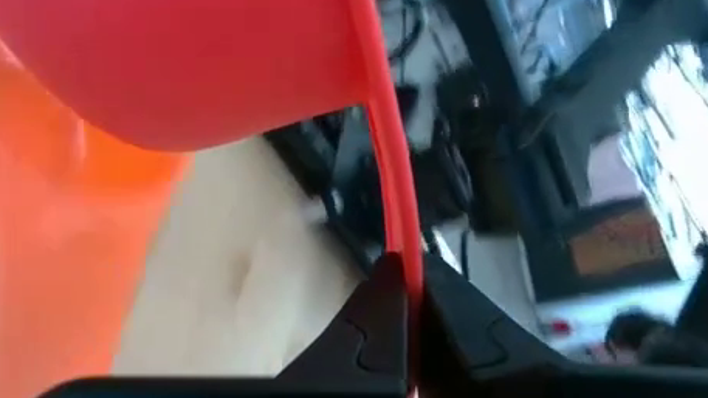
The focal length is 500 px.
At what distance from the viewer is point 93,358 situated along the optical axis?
0.16m

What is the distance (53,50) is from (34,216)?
0.10 meters

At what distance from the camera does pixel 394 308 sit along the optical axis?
0.08 meters

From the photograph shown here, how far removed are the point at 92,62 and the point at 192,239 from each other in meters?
0.15

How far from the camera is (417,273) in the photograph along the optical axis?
8.9 cm

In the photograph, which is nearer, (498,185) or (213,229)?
(213,229)

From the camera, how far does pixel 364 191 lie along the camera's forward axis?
0.35 metres

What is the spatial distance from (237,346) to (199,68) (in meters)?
0.17

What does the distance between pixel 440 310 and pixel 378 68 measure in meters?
0.04

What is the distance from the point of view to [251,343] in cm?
24.2

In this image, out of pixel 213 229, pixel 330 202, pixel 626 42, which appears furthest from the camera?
pixel 626 42

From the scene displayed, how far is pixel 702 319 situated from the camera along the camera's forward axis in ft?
0.76

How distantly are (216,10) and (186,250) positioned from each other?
16.0cm

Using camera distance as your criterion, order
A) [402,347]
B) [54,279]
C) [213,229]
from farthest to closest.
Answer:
[213,229] > [54,279] > [402,347]

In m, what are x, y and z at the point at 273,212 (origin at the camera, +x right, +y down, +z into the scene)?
(-0.047, 0.008, 0.294)

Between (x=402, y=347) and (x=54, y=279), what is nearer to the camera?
(x=402, y=347)

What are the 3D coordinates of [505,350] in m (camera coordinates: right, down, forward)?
(0.019, 0.020, 0.065)

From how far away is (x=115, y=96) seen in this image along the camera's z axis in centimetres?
8.9

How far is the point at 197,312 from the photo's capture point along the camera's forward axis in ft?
0.70

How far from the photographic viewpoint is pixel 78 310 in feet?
0.54

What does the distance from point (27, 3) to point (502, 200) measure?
310 mm

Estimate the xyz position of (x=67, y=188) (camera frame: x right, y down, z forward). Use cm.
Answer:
(-9.8, -0.4, 17.0)

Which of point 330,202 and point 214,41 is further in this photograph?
point 330,202
